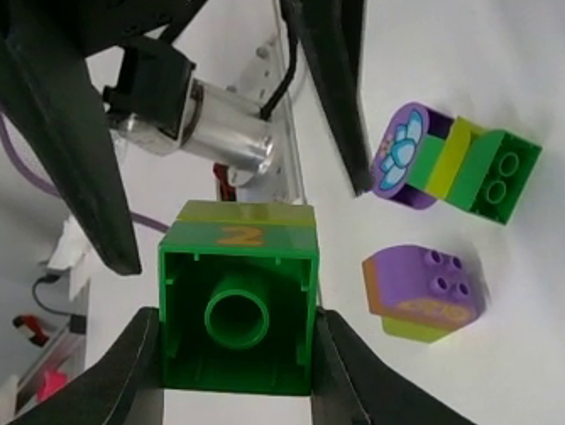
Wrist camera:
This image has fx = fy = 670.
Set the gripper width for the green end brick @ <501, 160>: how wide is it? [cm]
Approximately 3.6 centimeters.
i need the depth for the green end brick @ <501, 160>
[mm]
Looks like 353 millimeters.
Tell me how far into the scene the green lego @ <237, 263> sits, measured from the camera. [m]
Approximately 0.138 meters.
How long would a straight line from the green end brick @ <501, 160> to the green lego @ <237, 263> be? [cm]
The distance is about 25.8 centimeters.
